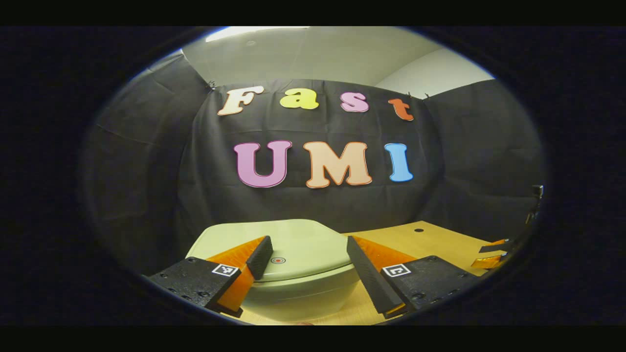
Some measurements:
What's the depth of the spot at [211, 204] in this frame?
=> Approx. 77.8 cm
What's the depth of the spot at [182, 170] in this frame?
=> Approx. 74.2 cm
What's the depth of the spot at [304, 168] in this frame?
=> Approx. 83.3 cm
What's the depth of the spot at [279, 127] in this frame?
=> Approx. 84.1 cm
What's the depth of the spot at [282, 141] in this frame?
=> Approx. 83.3 cm
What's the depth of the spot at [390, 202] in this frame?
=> Approx. 85.4 cm
